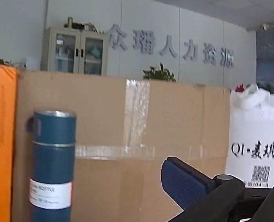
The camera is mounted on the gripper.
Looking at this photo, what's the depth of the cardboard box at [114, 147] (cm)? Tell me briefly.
The camera is 51.1 cm from the cardboard box at [114, 147].

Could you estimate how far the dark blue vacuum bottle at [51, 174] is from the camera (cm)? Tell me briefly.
Around 40.2 cm.

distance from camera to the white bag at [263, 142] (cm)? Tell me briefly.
Maybe 65.0 cm.

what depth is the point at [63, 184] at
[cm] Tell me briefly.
Somewhere near 41.0 cm.

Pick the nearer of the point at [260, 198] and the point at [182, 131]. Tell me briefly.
It looks like the point at [260, 198] is nearer.

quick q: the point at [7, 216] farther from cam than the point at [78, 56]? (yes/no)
No.

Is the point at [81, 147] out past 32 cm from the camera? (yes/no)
Yes.

